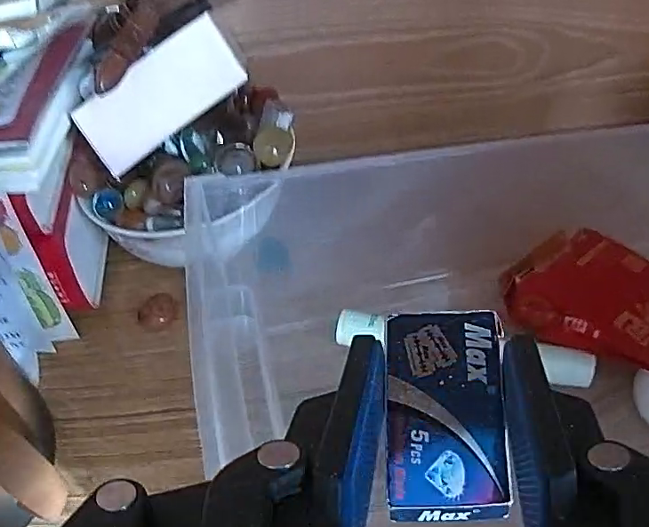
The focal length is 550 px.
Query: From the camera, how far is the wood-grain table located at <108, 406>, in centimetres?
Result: Depth: 22.3 centimetres.
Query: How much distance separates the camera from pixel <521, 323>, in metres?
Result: Maybe 0.226 metres.
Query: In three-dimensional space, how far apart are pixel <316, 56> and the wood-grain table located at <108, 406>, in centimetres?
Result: Around 20.6 centimetres, point to point.
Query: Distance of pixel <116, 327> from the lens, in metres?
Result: 0.252 metres, roughly.
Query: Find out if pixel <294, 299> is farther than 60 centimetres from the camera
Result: No
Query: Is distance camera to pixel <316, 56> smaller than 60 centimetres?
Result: Yes
